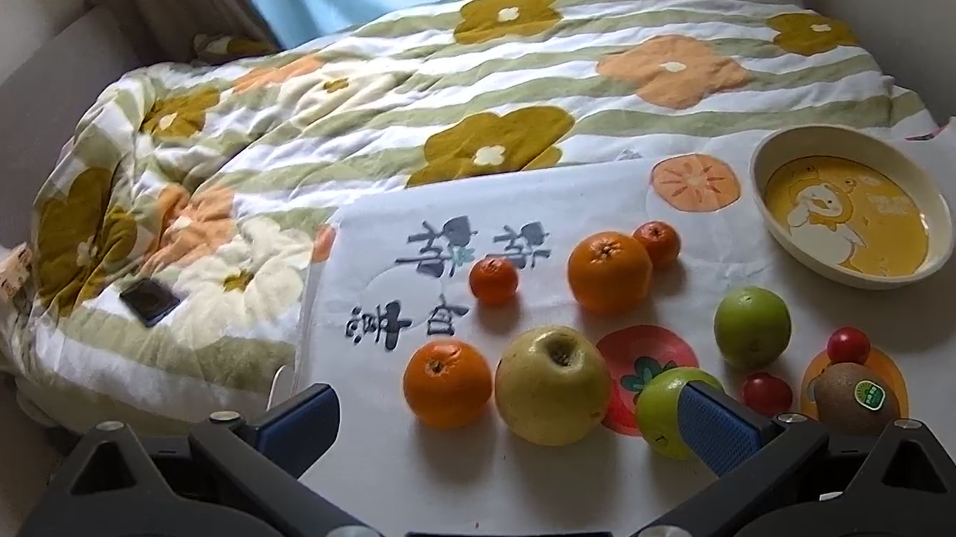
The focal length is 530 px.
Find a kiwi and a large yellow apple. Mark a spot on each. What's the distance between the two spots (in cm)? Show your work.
Kiwi: pixel (854, 398), depth ≈ 26.5 cm
Large yellow apple: pixel (551, 379), depth ≈ 29.1 cm
Difference in the image plane ≈ 18.8 cm
Depth difference = 29.1 − 26.5 = 2.6 cm
Straight-line distance = √(difference in the image plane² + depth difference²) = √(18.8² + 2.6²) = 19.0 cm
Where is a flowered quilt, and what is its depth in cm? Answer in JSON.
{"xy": [204, 181], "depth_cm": 98.0}
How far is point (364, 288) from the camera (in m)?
0.438
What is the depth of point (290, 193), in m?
0.903
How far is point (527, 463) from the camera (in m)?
0.318
